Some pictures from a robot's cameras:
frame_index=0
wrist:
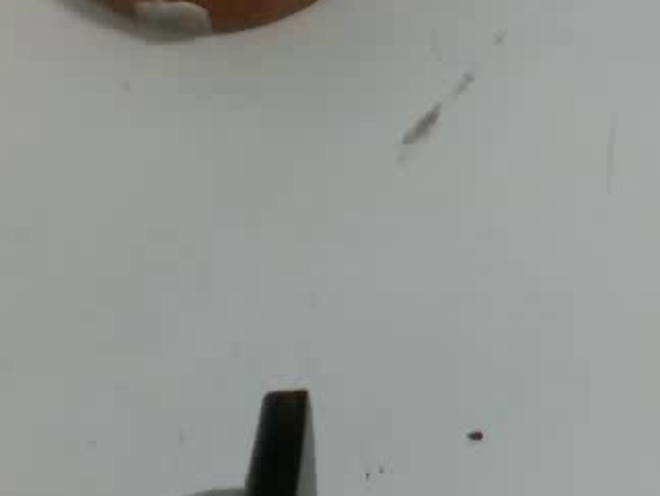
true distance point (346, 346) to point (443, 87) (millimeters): 114
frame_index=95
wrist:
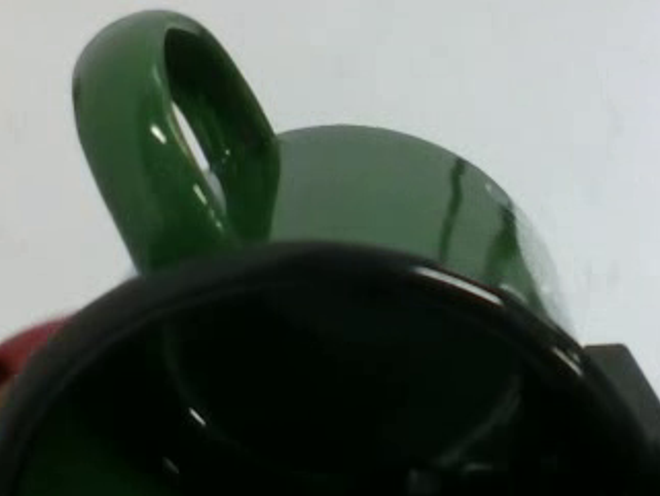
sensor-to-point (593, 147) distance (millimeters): 624
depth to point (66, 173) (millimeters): 582
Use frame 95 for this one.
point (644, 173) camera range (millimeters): 616
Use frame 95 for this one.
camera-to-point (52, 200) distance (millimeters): 571
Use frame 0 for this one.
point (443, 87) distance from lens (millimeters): 476
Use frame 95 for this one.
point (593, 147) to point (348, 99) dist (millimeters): 126
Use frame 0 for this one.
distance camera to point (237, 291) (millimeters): 438
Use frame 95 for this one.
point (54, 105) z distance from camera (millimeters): 609
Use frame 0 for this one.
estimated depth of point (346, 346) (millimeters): 428
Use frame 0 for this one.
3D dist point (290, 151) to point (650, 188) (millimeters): 134
